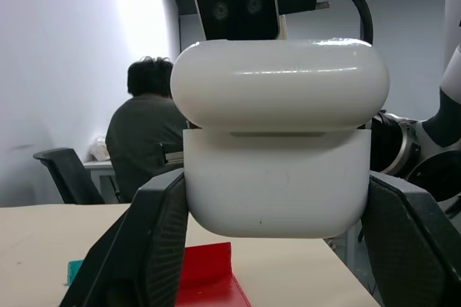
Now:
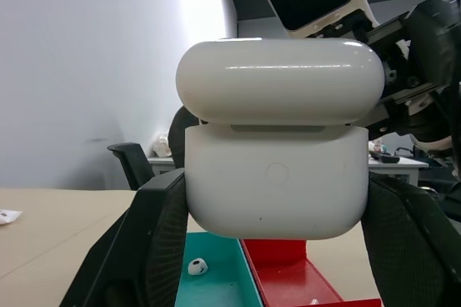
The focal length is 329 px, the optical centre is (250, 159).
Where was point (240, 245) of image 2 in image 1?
hidden
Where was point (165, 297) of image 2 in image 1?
on the gripper
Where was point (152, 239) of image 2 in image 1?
on the gripper
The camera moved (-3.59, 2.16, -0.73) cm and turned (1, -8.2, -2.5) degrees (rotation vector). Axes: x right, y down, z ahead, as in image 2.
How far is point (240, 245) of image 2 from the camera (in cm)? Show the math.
Match in image 1: hidden, so can't triangulate
Depth: about 30.7 cm
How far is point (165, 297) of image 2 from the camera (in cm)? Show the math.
Match in image 1: it moves with the camera, so can't triangulate
Depth: about 7.1 cm
